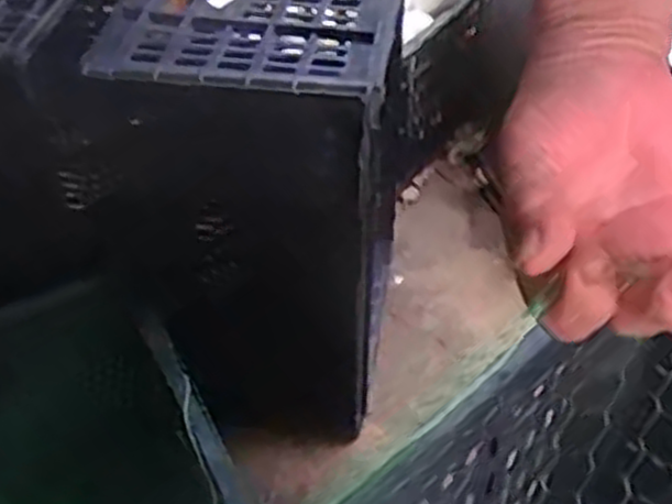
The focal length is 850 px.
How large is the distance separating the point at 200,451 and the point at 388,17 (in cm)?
40.1

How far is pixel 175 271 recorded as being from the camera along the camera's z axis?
780mm

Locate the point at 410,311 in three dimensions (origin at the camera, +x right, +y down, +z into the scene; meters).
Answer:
(0.099, 0.079, 1.127)

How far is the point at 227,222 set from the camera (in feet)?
2.367

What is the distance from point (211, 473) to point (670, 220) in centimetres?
42.1

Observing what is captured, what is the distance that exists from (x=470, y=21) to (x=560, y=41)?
105.7cm

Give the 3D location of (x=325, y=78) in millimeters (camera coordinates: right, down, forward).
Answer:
(-9, -134, 655)

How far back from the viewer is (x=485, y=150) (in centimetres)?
134.5

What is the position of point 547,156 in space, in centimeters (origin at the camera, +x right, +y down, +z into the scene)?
(7.3, -3.3, 29.5)

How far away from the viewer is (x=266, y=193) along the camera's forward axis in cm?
71.0

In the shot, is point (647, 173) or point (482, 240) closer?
point (647, 173)

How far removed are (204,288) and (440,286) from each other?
423 millimetres

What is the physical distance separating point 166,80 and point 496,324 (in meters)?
0.597

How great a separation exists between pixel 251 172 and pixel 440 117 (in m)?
0.760

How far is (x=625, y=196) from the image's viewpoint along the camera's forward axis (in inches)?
13.01

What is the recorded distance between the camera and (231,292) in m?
0.857

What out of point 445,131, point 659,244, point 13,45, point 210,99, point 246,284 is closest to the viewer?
point 659,244

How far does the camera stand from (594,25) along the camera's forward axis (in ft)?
1.077

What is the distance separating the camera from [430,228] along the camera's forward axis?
1.241 m

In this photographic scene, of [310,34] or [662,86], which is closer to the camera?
[662,86]

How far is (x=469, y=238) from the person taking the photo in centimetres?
122.8

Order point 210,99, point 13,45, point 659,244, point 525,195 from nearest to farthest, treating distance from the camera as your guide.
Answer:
1. point 525,195
2. point 659,244
3. point 210,99
4. point 13,45

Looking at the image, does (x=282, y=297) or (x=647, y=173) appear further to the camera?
(x=282, y=297)
